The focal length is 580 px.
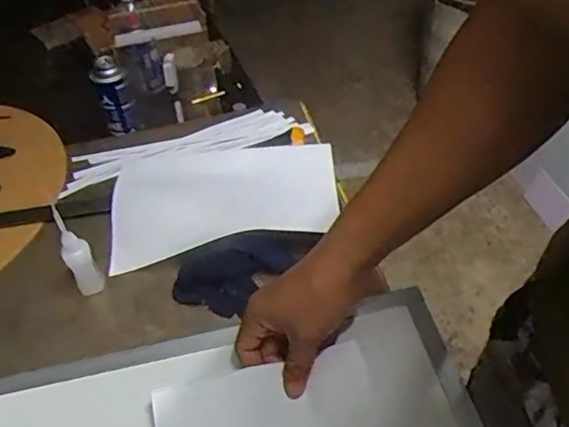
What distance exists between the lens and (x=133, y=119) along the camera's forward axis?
1.013 metres

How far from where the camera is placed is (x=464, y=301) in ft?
4.893

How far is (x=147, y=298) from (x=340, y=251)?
0.866ft

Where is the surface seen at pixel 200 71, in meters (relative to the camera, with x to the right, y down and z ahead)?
(-0.161, -0.272, 1.116)

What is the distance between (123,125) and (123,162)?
0.264 m

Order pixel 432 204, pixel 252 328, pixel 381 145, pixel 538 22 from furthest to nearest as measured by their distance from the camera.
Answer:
pixel 381 145, pixel 252 328, pixel 432 204, pixel 538 22

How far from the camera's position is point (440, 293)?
4.894 feet

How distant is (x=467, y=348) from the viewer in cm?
134.7

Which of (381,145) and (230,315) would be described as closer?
(230,315)

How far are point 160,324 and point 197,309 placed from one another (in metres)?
0.041

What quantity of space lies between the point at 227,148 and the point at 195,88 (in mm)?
392

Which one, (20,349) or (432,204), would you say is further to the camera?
(20,349)

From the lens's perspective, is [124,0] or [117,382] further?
[124,0]

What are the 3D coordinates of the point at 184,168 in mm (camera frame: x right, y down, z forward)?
(-130, -58, 756)

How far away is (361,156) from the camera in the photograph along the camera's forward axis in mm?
2047

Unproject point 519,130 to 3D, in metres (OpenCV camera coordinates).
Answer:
(0.170, -0.060, 0.423)

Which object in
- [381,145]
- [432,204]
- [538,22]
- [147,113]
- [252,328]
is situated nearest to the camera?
[538,22]

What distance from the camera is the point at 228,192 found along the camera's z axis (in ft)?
2.490

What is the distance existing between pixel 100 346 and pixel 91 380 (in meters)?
0.069

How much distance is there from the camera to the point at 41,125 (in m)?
0.852

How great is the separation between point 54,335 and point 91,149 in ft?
0.939

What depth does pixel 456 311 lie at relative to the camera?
148.6cm

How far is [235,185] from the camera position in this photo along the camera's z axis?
29.80 inches
